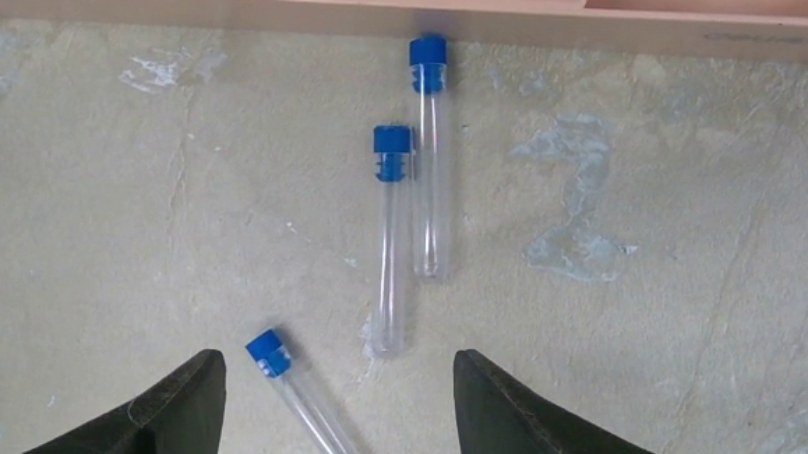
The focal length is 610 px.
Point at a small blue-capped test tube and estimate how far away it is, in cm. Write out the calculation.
Pixel: (392, 136)
Edge pixels: (388, 357), (393, 126)
Size in pixels = √((393 - 388)² + (357 - 126)²) = 231 px
Real size ≈ 8.6 cm
Depth = focal length × real size / size in pixels = 610 × 8.6 / 231 = 22.7 cm
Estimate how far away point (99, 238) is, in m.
0.255
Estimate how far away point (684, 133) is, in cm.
20.1
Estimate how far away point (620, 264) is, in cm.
21.3
